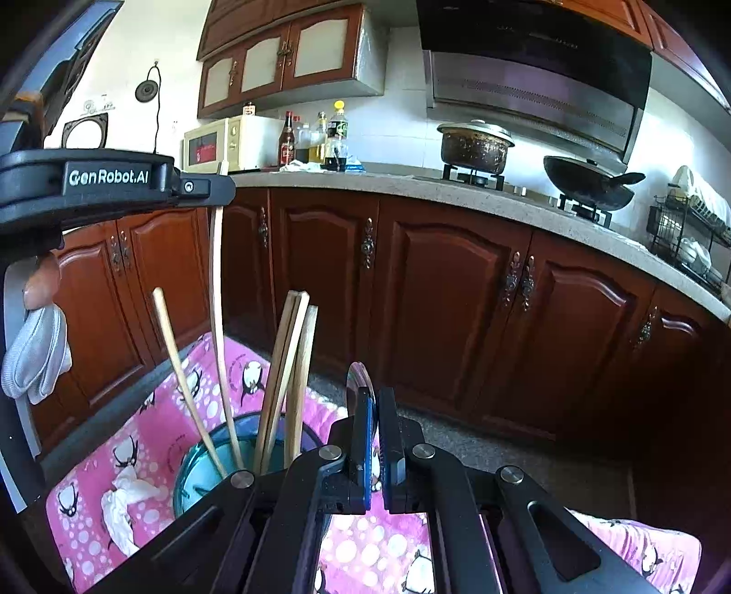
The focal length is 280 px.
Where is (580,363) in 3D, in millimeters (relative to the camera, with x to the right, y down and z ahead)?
(608, 109, 634)

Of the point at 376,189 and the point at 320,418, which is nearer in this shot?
the point at 320,418

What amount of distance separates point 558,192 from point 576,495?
118.1cm

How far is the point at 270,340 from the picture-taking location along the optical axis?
1180mm

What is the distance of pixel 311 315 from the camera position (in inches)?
6.81

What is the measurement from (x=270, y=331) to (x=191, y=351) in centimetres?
75.8

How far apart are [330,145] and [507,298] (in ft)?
2.686

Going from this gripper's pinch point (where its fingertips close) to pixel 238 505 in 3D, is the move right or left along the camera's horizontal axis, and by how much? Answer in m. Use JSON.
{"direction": "left", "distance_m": 0.035}

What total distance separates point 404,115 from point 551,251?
0.925 m

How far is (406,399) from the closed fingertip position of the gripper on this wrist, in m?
0.913

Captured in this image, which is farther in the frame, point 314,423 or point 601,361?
point 601,361

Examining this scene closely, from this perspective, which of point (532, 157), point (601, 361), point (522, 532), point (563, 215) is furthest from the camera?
point (532, 157)

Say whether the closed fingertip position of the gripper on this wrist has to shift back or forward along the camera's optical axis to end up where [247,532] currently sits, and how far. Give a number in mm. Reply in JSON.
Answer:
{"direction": "back", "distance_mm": 77}

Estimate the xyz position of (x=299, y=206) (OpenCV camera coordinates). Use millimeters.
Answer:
(-218, -373, 814)

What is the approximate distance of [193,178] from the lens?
10.5 centimetres

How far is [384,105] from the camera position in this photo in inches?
39.79

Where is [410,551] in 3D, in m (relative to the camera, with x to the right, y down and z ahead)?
(0.041, 0.223, 0.209)

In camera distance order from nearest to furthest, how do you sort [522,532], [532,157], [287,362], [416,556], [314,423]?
[522,532] → [287,362] → [416,556] → [314,423] → [532,157]

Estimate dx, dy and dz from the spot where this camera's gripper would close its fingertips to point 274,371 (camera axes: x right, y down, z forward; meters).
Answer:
(-0.062, -0.006, 0.044)

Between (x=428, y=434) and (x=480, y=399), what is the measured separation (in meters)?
0.243

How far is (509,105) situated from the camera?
746mm

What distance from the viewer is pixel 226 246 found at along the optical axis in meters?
1.042

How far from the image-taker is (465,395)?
0.874 meters

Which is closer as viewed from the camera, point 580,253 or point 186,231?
point 580,253

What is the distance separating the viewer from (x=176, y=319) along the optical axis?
3.402 ft

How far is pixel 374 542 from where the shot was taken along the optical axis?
0.219m

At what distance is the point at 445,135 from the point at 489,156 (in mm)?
157
